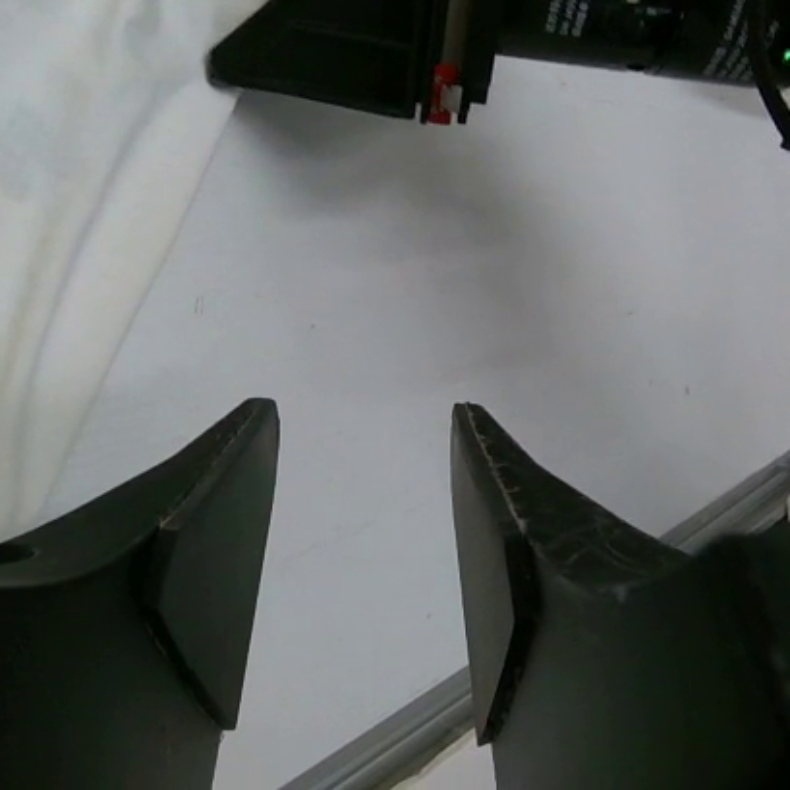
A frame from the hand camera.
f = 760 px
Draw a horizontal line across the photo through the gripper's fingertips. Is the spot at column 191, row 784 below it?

Yes.

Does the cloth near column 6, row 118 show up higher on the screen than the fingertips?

Yes.

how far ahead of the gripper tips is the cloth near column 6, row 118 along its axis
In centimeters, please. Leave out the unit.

12.2

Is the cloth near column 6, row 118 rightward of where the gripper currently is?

No.

